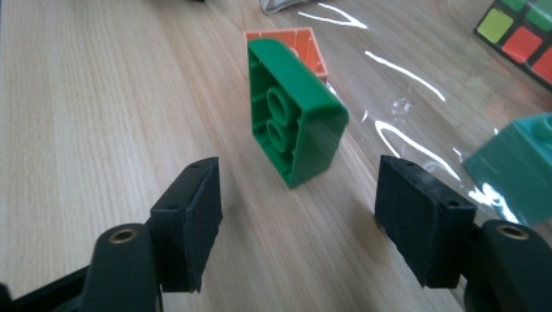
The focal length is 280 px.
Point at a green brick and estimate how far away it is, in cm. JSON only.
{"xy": [288, 139], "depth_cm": 9.4}
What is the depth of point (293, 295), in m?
0.092
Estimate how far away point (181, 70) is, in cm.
14.5
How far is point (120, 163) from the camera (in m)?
0.116
